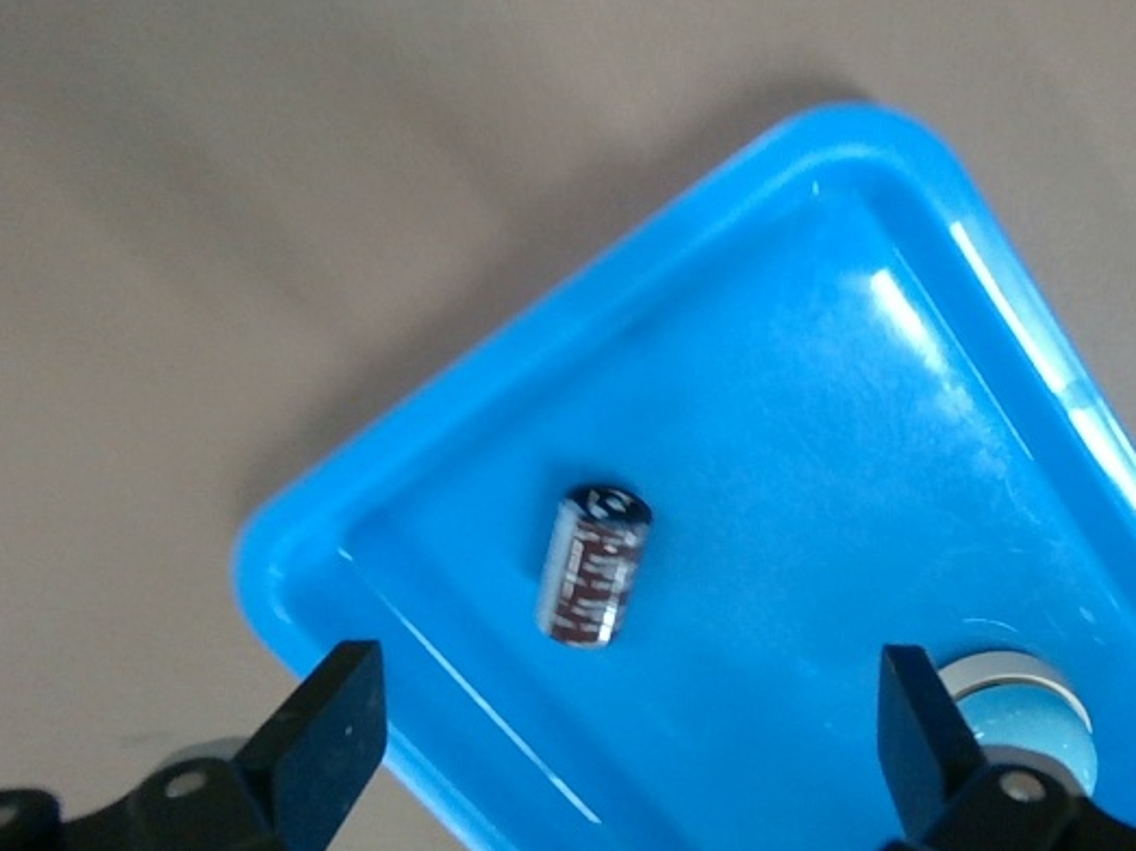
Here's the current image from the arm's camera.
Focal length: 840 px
breadth of the small dark capacitor = 2.8 centimetres.
the small dark capacitor range from camera = 26.3 centimetres.
